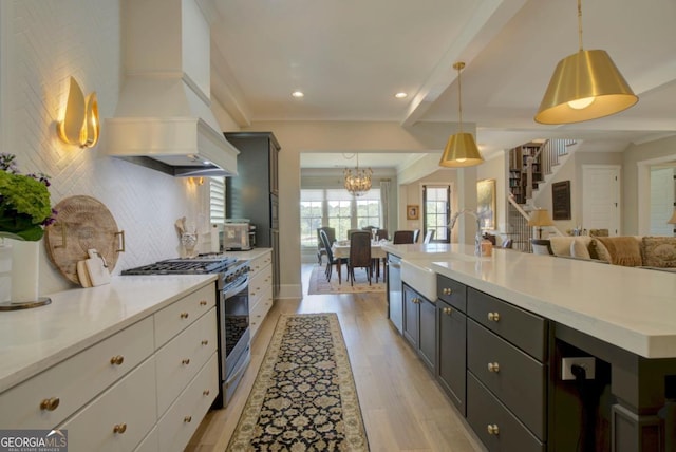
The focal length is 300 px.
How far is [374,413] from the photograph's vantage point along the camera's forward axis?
1.89 metres

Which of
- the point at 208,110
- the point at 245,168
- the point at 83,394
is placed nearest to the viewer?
the point at 83,394

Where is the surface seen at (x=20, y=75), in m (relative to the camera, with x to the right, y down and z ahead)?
(-1.35, -0.64, 1.28)

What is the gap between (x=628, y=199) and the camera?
6.91 m

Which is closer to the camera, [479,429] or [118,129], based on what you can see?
[479,429]

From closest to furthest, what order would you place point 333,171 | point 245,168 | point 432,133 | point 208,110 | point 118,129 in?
point 118,129 → point 208,110 → point 245,168 → point 432,133 → point 333,171

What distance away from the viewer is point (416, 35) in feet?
9.04

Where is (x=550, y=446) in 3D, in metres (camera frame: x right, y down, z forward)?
(0.78, 0.80, 1.09)

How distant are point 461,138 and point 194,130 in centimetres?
236

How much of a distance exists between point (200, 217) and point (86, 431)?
241 cm

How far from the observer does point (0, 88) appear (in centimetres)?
119

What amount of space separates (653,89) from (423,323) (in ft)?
14.3

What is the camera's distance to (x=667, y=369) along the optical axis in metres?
0.77

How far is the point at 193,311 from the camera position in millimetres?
1583

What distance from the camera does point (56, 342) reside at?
81 centimetres

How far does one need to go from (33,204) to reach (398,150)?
185 inches

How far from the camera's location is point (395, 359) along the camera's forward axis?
2.63 meters

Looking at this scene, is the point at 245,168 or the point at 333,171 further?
the point at 333,171

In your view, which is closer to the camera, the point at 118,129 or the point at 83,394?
the point at 83,394

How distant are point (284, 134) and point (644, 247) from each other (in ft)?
18.3

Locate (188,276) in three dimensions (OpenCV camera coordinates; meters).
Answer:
(-0.88, 0.30, 1.77)

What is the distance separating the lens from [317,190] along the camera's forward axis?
916cm

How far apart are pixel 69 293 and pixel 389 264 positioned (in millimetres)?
2757
